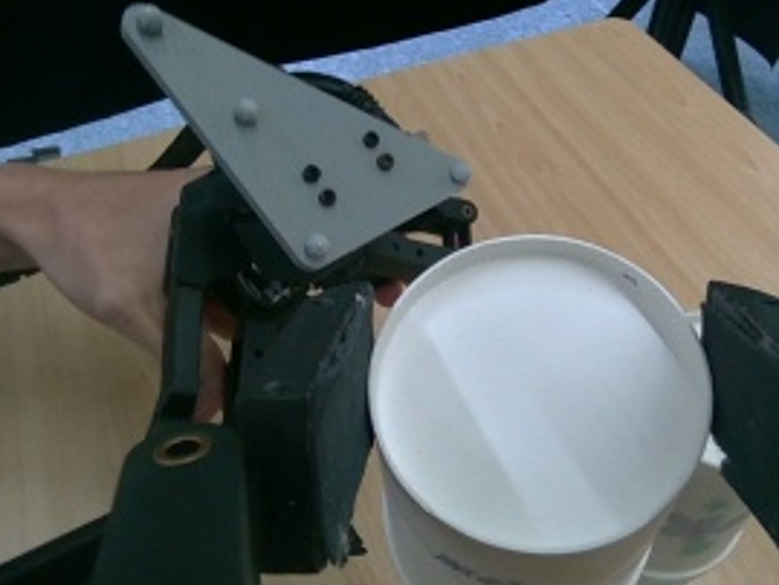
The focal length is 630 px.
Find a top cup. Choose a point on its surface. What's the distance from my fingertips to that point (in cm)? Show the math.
Where the fingertips would meet: pixel (532, 328), depth ~ 11.2 cm
Top cup: pixel (537, 424), depth ~ 9.0 cm
Ahead = object depth - fingertip depth = 9.0 - 11.2 = -2.2 cm
Right of the fingertips ~ -0.1 cm
Down from the fingertips ~ 1.2 cm
Straight-line distance = sqrt(ahead**2 + right**2 + down**2) = sqrt((-2.2)**2 + (-0.1)**2 + 1.2**2) = 2.5 cm
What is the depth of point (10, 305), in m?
0.396
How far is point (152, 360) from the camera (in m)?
0.378
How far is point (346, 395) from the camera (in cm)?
8.3
